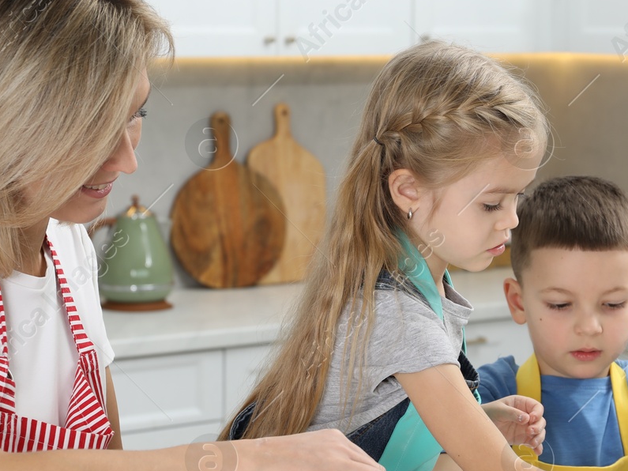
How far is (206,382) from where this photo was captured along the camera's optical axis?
272cm

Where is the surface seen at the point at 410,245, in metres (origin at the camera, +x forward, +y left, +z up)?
(1.34, -0.11, -0.01)

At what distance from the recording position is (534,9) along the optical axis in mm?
3343

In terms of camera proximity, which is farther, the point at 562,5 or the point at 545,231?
the point at 562,5

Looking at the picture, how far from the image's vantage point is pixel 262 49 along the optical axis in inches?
116

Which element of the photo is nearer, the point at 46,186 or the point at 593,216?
the point at 46,186

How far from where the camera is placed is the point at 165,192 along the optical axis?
10.5 feet

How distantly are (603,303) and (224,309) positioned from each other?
4.92ft

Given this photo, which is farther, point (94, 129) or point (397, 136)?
point (397, 136)

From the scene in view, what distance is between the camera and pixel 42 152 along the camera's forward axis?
1.10 metres

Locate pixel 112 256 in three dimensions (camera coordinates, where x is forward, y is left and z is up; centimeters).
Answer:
(294, 49, -5)

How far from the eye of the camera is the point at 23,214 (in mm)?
1155

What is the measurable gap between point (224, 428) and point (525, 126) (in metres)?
0.48

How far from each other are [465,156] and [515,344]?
1847mm

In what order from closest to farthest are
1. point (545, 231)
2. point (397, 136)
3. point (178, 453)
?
point (178, 453) < point (397, 136) < point (545, 231)

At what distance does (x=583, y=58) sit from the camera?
370cm

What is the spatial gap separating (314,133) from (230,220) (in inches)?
15.6

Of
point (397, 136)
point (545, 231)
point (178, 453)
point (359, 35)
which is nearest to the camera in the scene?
point (178, 453)

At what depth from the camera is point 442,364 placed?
3.95ft

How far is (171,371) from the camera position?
2.68 metres

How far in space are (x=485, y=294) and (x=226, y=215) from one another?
717mm

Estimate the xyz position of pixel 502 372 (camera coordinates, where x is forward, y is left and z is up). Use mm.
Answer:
(1712, -271, -197)

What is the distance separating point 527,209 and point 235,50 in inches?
54.7
